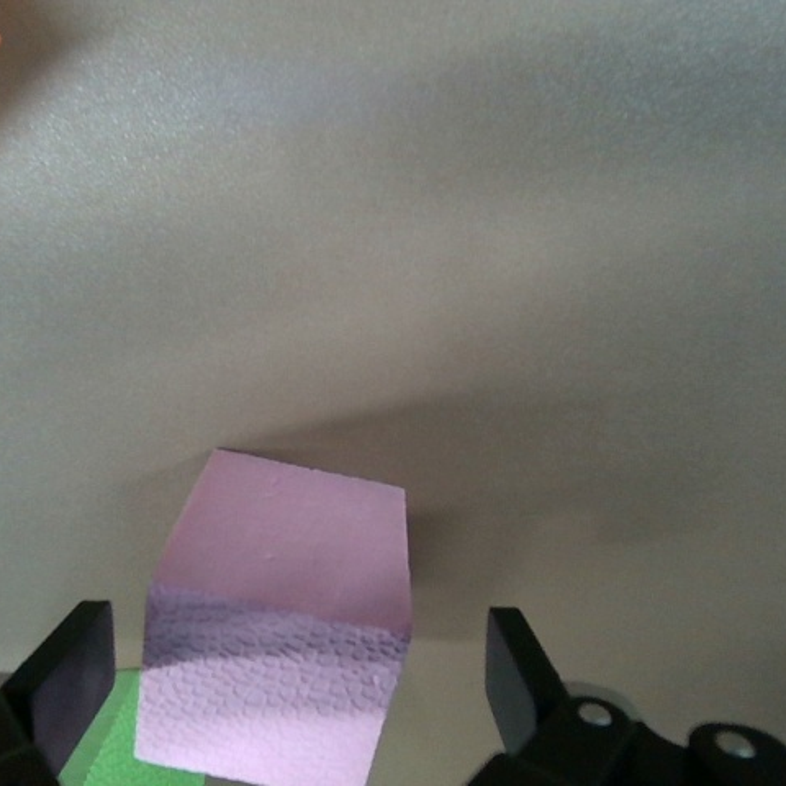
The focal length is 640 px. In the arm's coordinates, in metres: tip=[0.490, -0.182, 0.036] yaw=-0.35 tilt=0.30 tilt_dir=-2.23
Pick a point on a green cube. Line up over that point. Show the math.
Green cube: at (105, 739)
Spot straight below the gripper: (300, 639)
Error right in the picture ~ -0.071 m
Error up in the picture ~ -0.062 m
Picture right, in the arm's axes = (cos(yaw), sin(yaw)) = (cos(-0.35), sin(-0.35)) = (0.939, -0.343)
Picture up, in the arm's axes = (-sin(yaw), cos(yaw)) = (0.343, 0.939)
Move = error right * picture right + error up * picture up = -0.071 * (0.939, -0.343) + (-0.062) * (0.343, 0.939) = (-0.088, -0.034) m
Target = tip + move = (0.490, -0.182) + (-0.088, -0.034) = (0.402, -0.216) m
Distance to move = sqrt((-0.088)**2 + (-0.034)**2) = 0.094 m
Lined up before the move (within 0.02 m)? 0.094 >= 0.02, so no
